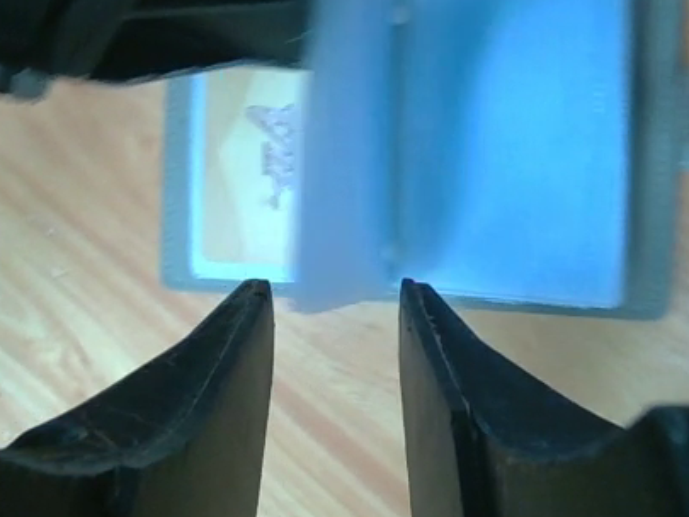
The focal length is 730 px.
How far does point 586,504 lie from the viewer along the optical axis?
45mm

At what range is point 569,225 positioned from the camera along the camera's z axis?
7.65 inches

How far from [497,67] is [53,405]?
204mm

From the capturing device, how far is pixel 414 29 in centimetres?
21.0

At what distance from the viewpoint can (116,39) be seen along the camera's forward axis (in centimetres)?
15.3

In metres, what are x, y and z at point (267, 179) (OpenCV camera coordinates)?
(-0.024, -0.025, 0.230)

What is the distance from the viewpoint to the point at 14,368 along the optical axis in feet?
0.932

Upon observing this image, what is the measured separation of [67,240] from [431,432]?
213mm

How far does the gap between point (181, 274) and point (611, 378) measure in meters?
0.141

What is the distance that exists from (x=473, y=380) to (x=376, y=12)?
142mm

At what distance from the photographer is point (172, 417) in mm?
81

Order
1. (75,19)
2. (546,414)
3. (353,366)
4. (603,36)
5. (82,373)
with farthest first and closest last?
(82,373), (353,366), (603,36), (75,19), (546,414)

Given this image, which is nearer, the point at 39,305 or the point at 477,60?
the point at 477,60

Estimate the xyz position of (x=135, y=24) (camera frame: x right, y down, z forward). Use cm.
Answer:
(-4.6, -5.1, 15.6)

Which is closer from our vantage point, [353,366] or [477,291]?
[477,291]

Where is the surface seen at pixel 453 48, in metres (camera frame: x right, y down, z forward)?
(0.031, -0.060, 0.206)

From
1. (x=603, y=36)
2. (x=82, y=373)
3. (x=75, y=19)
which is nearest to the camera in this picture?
(x=75, y=19)

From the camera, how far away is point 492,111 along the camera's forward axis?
0.665ft

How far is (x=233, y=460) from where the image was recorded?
98mm

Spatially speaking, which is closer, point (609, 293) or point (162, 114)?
point (609, 293)

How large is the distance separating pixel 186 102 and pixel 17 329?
115 mm

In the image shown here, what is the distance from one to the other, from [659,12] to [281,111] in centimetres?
11.3

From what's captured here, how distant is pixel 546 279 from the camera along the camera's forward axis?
19.7cm
